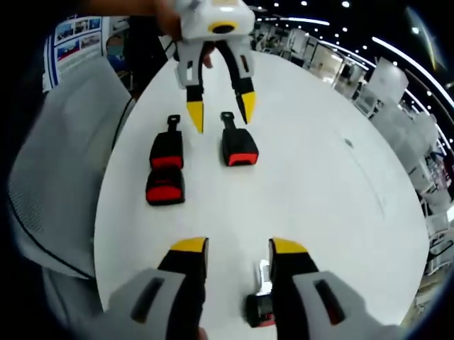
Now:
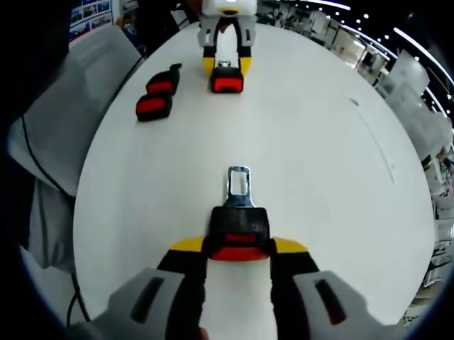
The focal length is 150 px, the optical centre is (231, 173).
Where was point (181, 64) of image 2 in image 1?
[179, 117]
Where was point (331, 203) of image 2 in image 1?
[337, 261]
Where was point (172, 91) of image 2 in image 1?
[181, 164]
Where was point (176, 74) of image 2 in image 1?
[179, 137]
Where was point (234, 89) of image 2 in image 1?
[248, 162]
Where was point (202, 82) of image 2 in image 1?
[208, 145]
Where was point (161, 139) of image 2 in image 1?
[183, 231]
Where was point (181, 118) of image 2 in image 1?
[199, 203]
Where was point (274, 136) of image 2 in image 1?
[290, 214]
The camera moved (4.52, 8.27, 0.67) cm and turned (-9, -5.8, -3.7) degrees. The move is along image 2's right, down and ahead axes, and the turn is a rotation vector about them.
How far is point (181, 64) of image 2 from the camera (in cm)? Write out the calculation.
Match in image 1: (179, 117)
Lens distortion: too large to triangulate
Estimated depth ≈ 27.0 cm
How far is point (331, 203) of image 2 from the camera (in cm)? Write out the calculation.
Match in image 1: (337, 261)
Lens distortion: too large to triangulate
Estimated depth ≈ 15.1 cm
